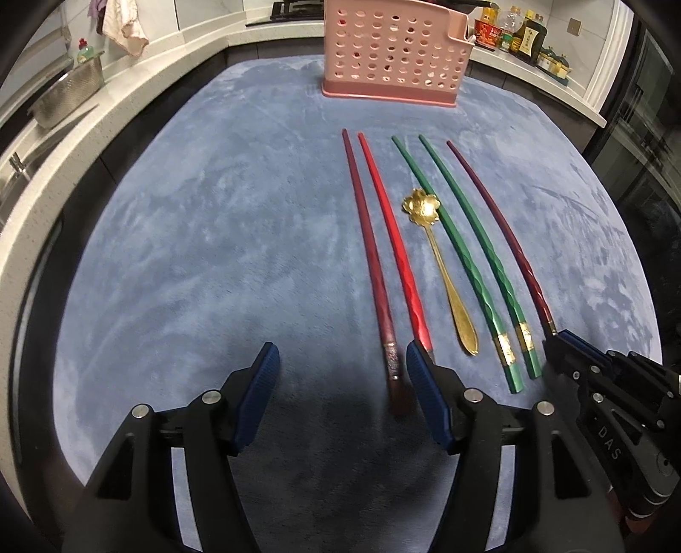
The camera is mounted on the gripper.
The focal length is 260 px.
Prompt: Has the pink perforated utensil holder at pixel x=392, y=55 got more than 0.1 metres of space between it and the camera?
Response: Yes

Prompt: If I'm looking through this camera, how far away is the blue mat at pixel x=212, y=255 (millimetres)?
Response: 162

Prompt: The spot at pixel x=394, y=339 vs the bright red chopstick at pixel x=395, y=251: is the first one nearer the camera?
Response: Yes

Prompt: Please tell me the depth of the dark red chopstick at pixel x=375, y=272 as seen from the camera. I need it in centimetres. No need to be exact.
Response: 16

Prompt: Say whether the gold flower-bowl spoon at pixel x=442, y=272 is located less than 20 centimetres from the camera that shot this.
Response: Yes

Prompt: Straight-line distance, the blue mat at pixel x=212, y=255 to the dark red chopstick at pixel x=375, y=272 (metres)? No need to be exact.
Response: 0.11

